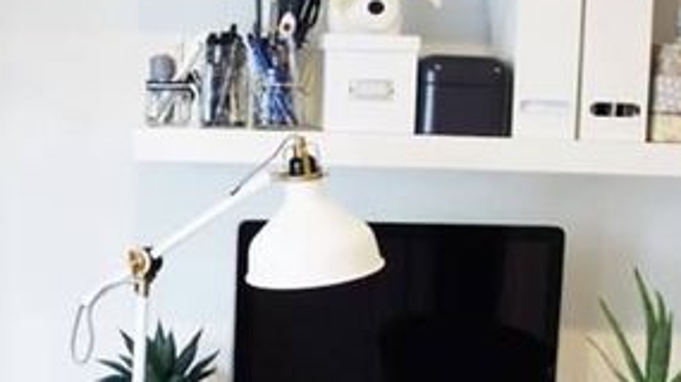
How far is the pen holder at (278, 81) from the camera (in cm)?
243.9
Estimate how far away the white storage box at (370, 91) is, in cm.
240.0
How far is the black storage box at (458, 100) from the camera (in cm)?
239.1
